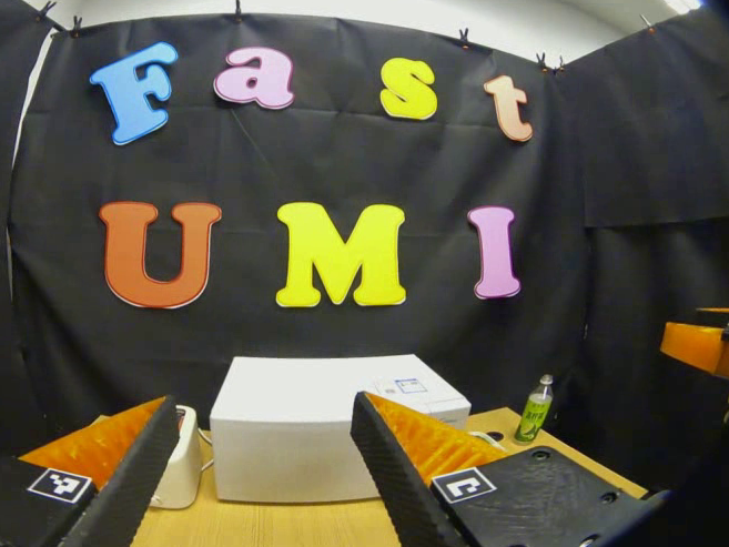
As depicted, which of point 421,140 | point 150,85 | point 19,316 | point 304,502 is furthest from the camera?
point 421,140

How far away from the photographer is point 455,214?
3.197 ft

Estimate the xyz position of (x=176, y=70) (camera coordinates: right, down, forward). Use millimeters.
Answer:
(-473, -631, 710)

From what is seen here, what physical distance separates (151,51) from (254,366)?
97.5 cm

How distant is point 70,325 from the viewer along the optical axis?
2.045ft

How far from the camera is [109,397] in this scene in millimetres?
688

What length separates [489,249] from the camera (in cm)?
98.3

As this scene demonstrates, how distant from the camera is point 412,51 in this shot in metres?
0.923

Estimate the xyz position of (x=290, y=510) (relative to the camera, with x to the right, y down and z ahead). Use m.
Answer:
(-0.091, 0.469, 0.476)

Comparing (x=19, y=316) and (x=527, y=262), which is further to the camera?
(x=527, y=262)

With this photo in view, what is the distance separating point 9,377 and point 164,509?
57.1 centimetres

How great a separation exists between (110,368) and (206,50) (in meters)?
1.025

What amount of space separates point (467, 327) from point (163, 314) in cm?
81.4

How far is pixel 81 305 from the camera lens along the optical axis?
641mm

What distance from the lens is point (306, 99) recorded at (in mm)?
832

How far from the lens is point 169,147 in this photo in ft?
2.381

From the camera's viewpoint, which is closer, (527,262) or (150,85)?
(150,85)
